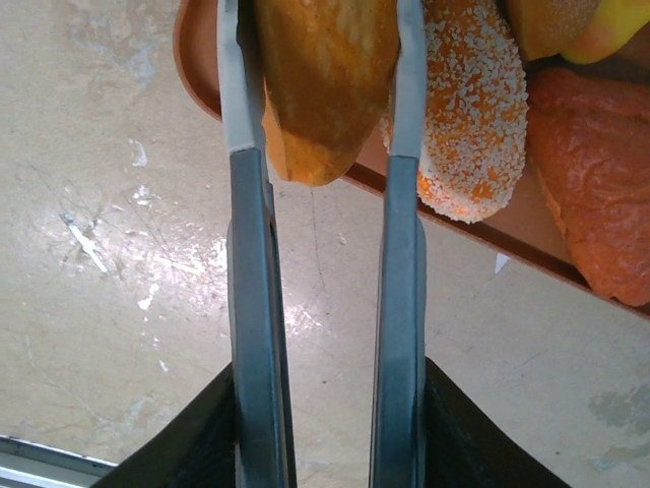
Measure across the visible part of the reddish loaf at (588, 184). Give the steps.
Real size ≈ 11.0 cm
Endpoints: (588, 78), (588, 283)
Size in pixels = 283 − 78 = 205 px
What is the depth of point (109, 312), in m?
0.24
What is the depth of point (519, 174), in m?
0.17
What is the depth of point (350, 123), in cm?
11.4
